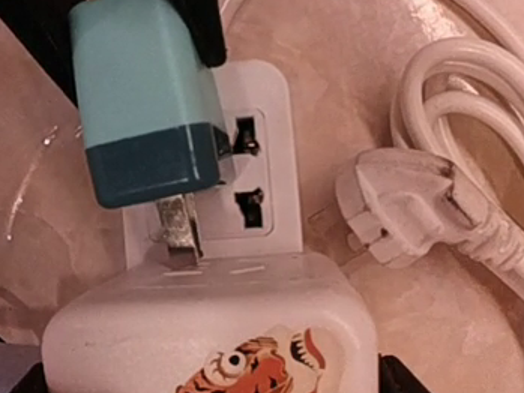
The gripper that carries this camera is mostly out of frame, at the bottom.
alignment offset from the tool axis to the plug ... left 13 millimeters; up 48 millimeters
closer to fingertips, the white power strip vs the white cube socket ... the white cube socket
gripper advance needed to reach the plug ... 34 millimeters
